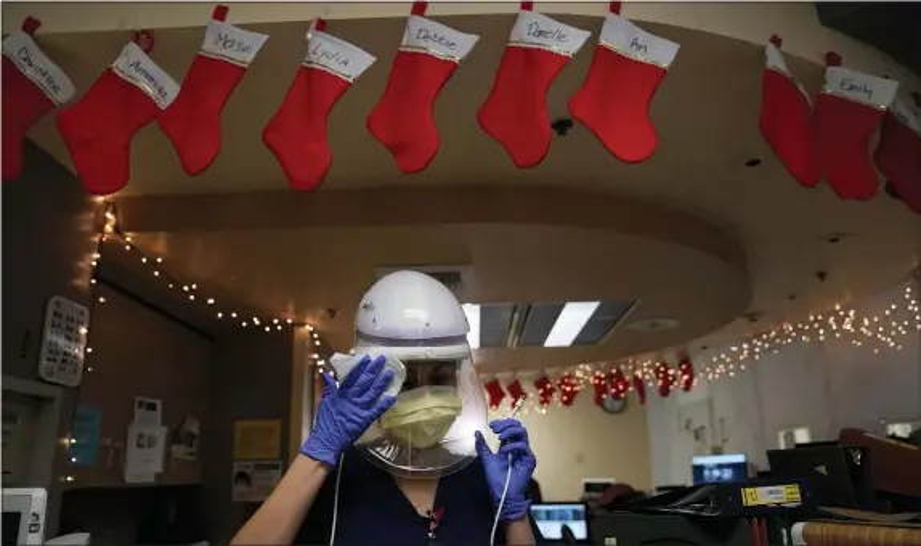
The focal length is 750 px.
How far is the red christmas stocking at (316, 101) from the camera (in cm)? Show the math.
Edges: (355, 45), (291, 186)
True size ≈ 36.0 cm
Apparent size = √((355 − 291)² + (186 − 45)²) = 155 px
Distance = focal length × true size ÷ apparent size = 750 × 36.0 ÷ 155 = 174.2 cm
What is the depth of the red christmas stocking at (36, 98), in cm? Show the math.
Edges: (17, 30), (17, 176)
True size ≈ 33.7 cm
Apparent size = 176 − 30 = 146 px
Distance = focal length × true size ÷ apparent size = 750 × 33.7 ÷ 146 = 173.1 cm
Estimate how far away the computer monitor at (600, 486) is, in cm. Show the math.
Edges: (581, 484), (616, 483)
True size ≈ 33.8 cm
Apparent size = √((616 − 581)² + (484 − 483)²) = 35 px
Distance = focal length × true size ÷ apparent size = 750 × 33.8 ÷ 35 = 724.3 cm
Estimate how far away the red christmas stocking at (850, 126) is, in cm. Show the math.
Edges: (860, 71), (837, 195)
True size ≈ 33.1 cm
Apparent size = √((860 − 837)² + (195 − 71)²) = 126 px
Distance = focal length × true size ÷ apparent size = 750 × 33.1 ÷ 126 = 197.0 cm
